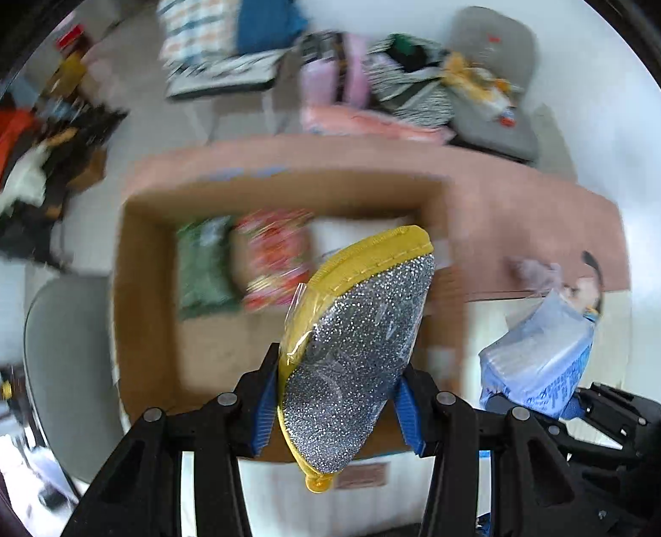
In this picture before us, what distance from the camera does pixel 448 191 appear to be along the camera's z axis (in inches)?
9.11

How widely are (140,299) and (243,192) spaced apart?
0.16 metres

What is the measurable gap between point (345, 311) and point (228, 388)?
0.27 metres

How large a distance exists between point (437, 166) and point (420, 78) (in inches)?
25.73

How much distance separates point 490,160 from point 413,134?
506 mm

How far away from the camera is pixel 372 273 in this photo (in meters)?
0.08

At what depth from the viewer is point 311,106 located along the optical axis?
2.416 feet

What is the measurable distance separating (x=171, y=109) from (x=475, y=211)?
161.8 cm

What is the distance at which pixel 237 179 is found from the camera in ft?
0.69

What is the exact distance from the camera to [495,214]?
1.109 feet

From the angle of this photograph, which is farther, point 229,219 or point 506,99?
point 506,99

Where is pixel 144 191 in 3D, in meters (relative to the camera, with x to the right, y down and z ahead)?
(-0.183, -0.078, 0.204)

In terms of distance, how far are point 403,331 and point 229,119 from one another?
54.93 inches

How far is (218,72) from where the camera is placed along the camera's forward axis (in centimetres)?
62.8

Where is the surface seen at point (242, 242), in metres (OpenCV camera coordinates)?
(-0.106, -0.032, 0.301)

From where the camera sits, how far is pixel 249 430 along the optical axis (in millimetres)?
63

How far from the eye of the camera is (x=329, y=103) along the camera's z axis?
2.510 feet

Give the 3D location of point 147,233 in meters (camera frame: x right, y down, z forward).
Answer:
(-0.204, -0.042, 0.240)

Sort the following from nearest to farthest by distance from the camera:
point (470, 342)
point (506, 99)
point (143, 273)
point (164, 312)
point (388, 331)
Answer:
point (388, 331), point (143, 273), point (164, 312), point (470, 342), point (506, 99)

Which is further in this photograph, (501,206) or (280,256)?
(501,206)

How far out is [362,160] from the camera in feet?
1.10

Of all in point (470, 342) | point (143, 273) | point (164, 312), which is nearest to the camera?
point (143, 273)

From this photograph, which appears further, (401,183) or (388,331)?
(401,183)
